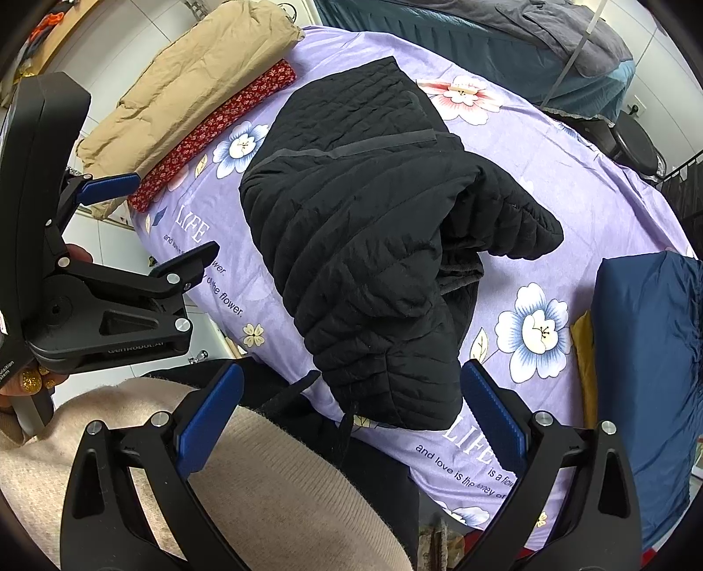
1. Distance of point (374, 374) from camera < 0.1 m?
no
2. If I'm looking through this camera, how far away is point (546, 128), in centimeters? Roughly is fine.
about 37 cm
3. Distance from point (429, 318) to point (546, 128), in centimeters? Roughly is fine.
about 51 cm
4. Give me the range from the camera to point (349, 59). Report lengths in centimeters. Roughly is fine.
about 47 cm
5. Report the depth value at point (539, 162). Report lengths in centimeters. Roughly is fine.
about 37 cm
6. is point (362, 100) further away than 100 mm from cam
yes
